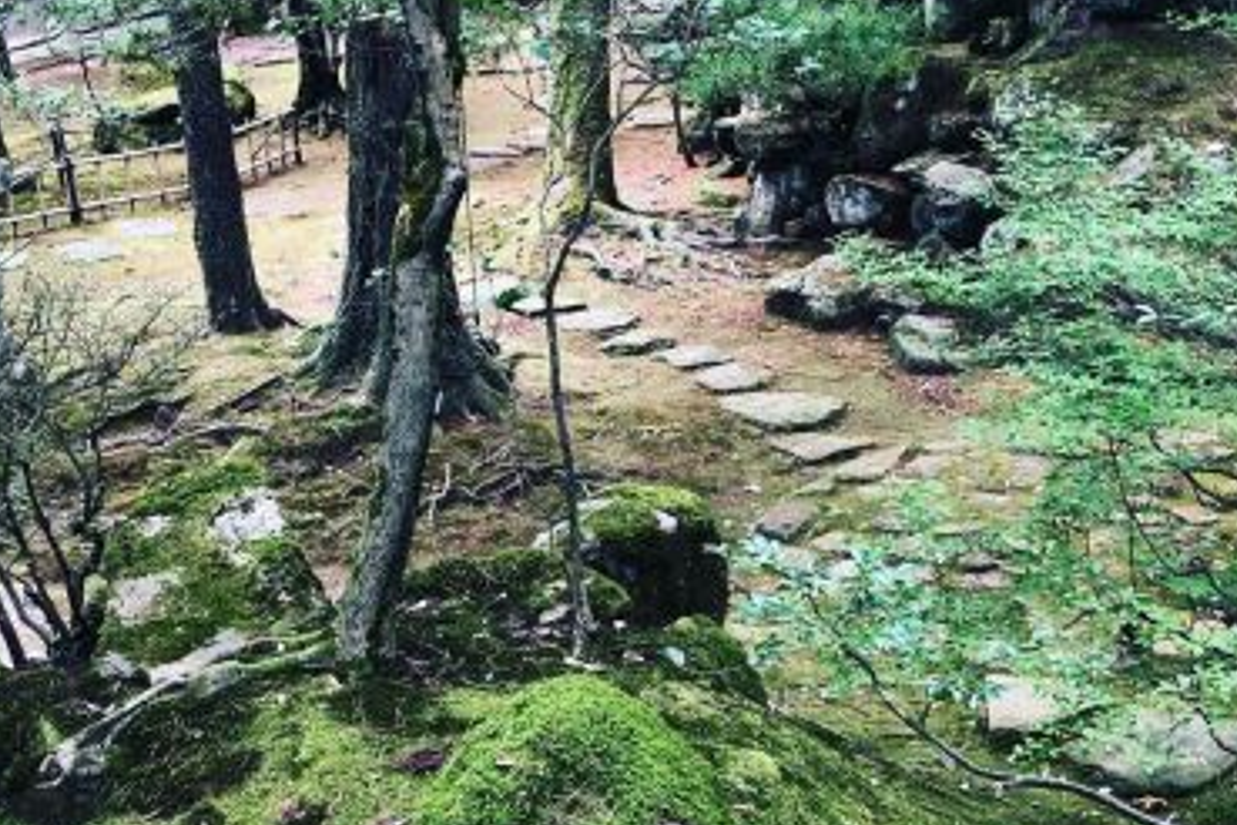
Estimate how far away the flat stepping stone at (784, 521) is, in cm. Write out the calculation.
Endpoints: (756, 521), (816, 520)
Real size ≈ 37.2 cm
Apparent size = √((816 - 756)² + (521 - 520)²) = 60 px
Focal length ≈ 1550 px
Distance from the camera = focal length × real size / apparent size = 1550 × 37.2 / 60 = 961.0 cm
